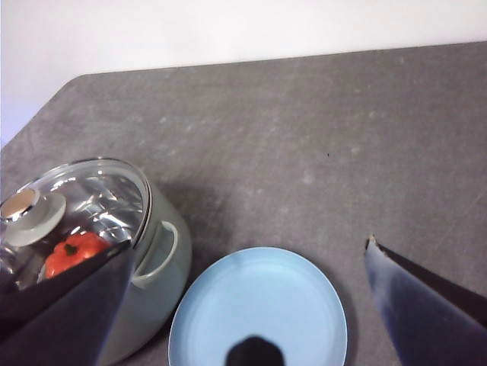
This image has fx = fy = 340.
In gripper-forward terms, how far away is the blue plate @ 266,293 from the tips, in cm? ~22.8 centimeters
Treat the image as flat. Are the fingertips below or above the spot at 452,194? Below
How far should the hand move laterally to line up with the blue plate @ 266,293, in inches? Right: 0.9 inches
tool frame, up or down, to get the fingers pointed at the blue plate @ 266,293 Down
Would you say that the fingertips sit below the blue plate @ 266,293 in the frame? No
